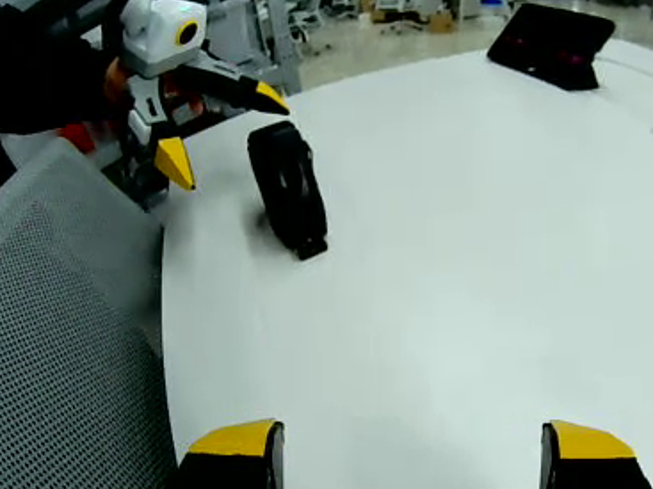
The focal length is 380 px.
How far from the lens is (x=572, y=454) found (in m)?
0.069

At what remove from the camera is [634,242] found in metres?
0.214

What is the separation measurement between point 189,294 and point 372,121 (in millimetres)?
291

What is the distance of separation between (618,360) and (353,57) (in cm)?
338.3

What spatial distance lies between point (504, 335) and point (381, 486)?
111mm

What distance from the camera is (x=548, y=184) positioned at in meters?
0.286

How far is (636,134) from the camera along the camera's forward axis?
317 mm

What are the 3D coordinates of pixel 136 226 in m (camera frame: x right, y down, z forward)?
(-0.209, -0.018, 0.372)

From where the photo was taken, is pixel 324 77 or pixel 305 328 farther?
pixel 324 77

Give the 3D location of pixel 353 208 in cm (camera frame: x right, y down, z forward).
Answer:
(2.2, -3.0, 31.8)

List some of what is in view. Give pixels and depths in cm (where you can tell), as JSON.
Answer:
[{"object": "mesh chair", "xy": [36, 376]}, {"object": "tape measure", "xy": [287, 189], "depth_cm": 28.2}]

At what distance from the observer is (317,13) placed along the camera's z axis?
13.857 feet

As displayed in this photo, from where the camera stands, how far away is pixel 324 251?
0.943 ft

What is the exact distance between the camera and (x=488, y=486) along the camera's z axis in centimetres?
13.9

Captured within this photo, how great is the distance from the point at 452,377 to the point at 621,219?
0.648ft

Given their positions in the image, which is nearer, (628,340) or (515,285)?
(628,340)

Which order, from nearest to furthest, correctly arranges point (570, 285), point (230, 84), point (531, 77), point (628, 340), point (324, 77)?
point (628, 340)
point (570, 285)
point (230, 84)
point (531, 77)
point (324, 77)

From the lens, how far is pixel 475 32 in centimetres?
319.6
